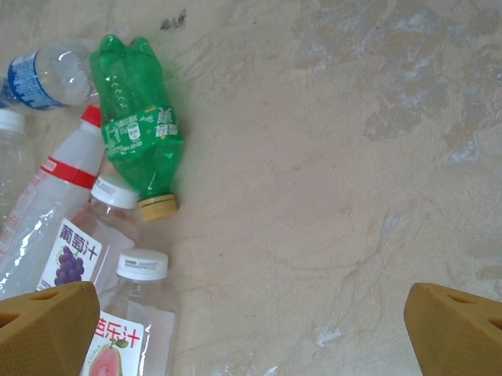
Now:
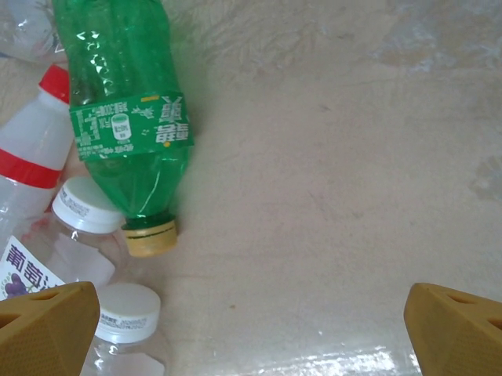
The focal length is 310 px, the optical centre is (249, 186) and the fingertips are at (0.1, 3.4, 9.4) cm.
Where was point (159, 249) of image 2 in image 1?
[164, 213]
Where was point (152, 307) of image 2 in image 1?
[161, 257]
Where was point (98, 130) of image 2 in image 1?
[119, 136]
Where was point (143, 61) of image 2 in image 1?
[145, 88]
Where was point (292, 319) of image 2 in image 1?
[263, 255]
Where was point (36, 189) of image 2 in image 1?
[80, 187]
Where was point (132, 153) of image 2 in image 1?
[142, 147]
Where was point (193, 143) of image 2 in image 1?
[183, 140]
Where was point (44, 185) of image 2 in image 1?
[85, 184]
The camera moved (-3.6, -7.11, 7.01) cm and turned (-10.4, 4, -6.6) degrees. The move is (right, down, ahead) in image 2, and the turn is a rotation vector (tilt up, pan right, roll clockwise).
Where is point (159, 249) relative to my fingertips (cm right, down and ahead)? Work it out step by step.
Same point in image 1: (164, 213)
Lens distortion: small
Corrected for the turn = (164, 213) rotated by (10.4, -4, 6.6) degrees = (141, 145)
Shift in y = 145 − 249 = -104 px
Pixels from centre = 145 − 186 = -41 px
Depth = (focal length × move down − pixels from centre × move ahead) / shift = (310 × (-7.11) − (-41) × 7.01) / (-104) = (-2204.1 − (-287.41)) / (-104) = -1916.69 / (-104) = 18.4 cm
Right of the camera = (x − centre x) × depth / focal length = (159 − 249) × 18.4 / 310 = -5.3 cm
Down from the camera = (y − centre y) × depth / focal length = (249 − 186) × 18.4 / 310 = 3.7 cm
From the fingertips = (right, down, depth) − fingertips = (-5.3, 3.7, 18.4) − (0.1, 3.4, 9.4) = (-5.4, 0.3, 9.0) cm
Is that point where the fingertips would close? no
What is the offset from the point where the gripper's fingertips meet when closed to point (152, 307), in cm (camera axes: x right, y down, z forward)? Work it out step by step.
Same point in image 1: (161, 257)
Lens distortion: small
Corrected for the turn = (161, 257) rotated by (10.4, -4, 6.6) degrees = (135, 189)
Shift in y = 189 − 307 = -118 px
Pixels from centre = 189 − 186 = 3 px
Depth = (focal length × move down − pixels from centre × move ahead) / shift = (310 × (-7.11) − 3 × 7.01) / (-118) = (-2204.1 − 21.03) / (-118) = -2225.13 / (-118) = 18.9 cm
Right of the camera = (x − centre x) × depth / focal length = (152 − 249) × 18.9 / 310 = -5.9 cm
Down from the camera = (y − centre y) × depth / focal length = (307 − 186) × 18.9 / 310 = 7.4 cm
From the fingertips = (right, down, depth) − fingertips = (-5.9, 7.4, 18.9) − (0.1, 3.4, 9.4) = (-6.0, 4.0, 9.5) cm
Is that point where the fingertips would close? no
